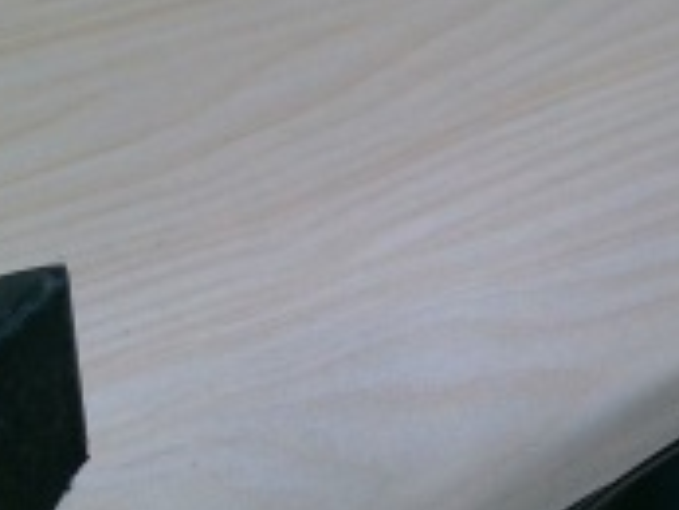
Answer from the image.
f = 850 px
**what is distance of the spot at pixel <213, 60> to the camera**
Looks like 26.4cm.

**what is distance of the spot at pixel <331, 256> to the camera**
Looks like 22.4cm.

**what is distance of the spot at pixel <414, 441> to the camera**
Looks like 19.6cm.

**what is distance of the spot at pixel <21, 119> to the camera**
Looks like 25.2cm.

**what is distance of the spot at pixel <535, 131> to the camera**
Looks like 24.8cm.

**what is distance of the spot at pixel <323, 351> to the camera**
Looks like 20.9cm.

